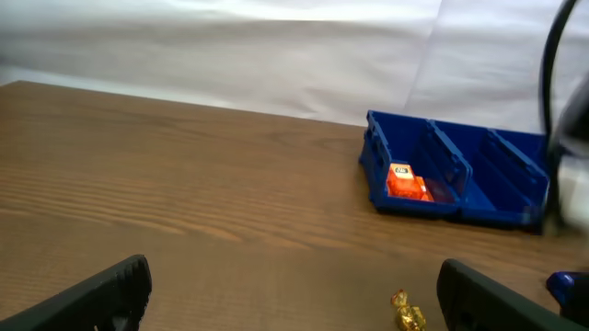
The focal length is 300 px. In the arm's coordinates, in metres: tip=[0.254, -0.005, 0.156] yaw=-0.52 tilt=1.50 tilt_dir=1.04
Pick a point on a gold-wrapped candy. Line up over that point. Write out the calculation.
Gold-wrapped candy: at (406, 312)
Where the gripper would land: below the picture
Gap right in the picture ≈ 0.120 m
Gap up in the picture ≈ 0.101 m
Picture right, in the arm's axes = (cos(yaw), sin(yaw)) = (cos(-0.52), sin(-0.52)) = (0.868, -0.497)
Picture up, in the arm's axes = (-sin(yaw), cos(yaw)) = (0.497, 0.868)
Move = gap right × picture right + gap up × picture up = 0.120 × (0.868, -0.497) + 0.101 × (0.497, 0.868) = (0.154, 0.028) m
Goal = tip + move = (0.254, -0.005) + (0.154, 0.028) = (0.408, 0.023) m
Distance to move = √(0.154² + 0.028²) = 0.157 m
Lined up to begin with (within 0.02 m)? 0.157 ≥ 0.02, so no
